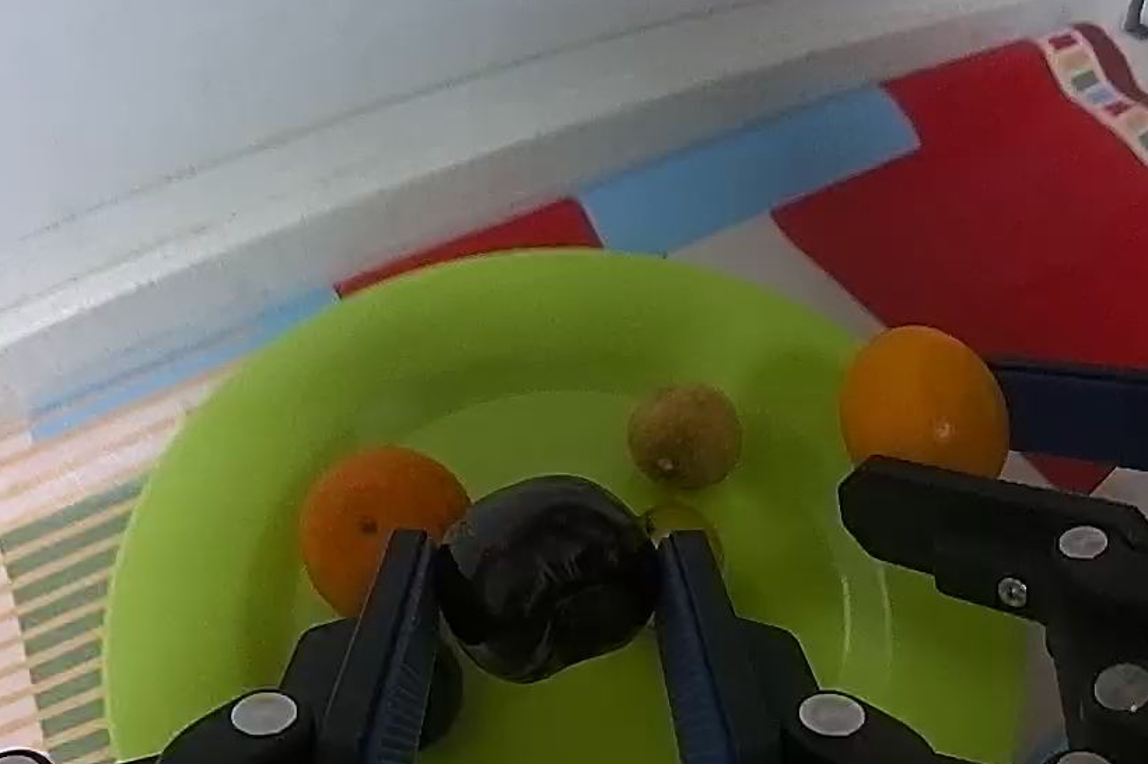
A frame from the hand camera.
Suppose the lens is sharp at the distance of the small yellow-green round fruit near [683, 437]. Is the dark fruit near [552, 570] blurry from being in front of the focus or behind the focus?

In front of the focus

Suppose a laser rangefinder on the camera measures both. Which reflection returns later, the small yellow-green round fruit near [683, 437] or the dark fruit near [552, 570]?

The small yellow-green round fruit

